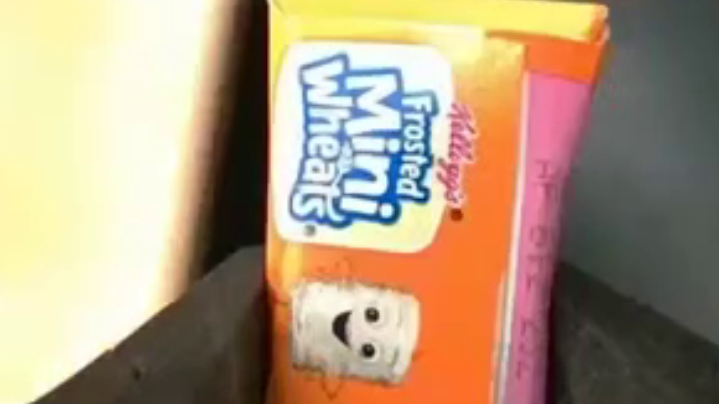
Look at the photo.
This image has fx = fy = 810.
So how far away from us is the spot at pixel (365, 244) in this picture? I need it in mm. A rough figure will do.
Answer:
83 mm
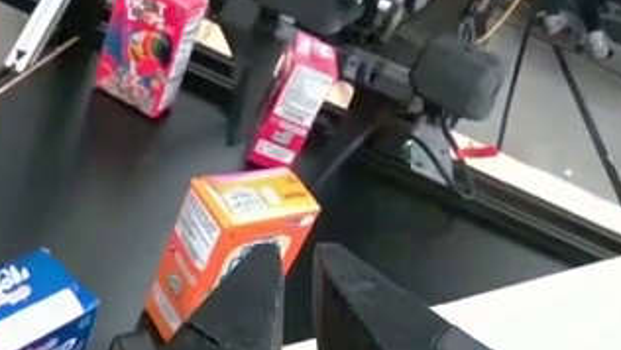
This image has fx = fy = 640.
So how far away from us is the spot at pixel (114, 16) in this picture? I need it in mm. A rough figure will do.
Answer:
576 mm
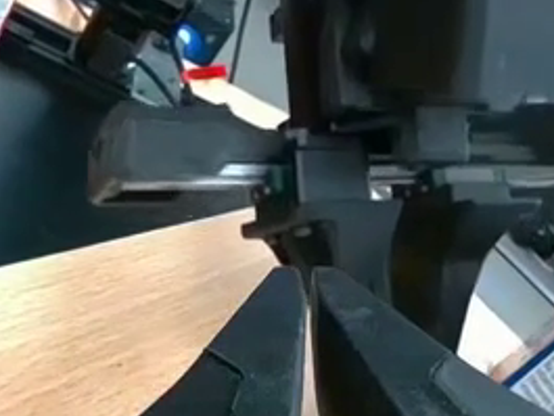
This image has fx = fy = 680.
So how far away from us is the spot at pixel (366, 97) in this picture? I need it in mm. A rough figure will do.
Answer:
196 mm
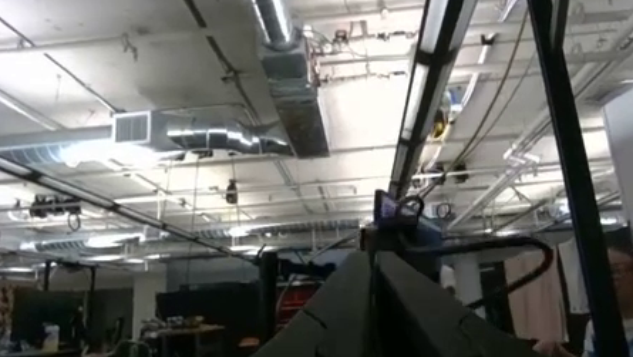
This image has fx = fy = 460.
So how far away from us is the spot at pixel (477, 225) in this picture? I need it in mm. A rough figure will do.
Answer:
5471 mm
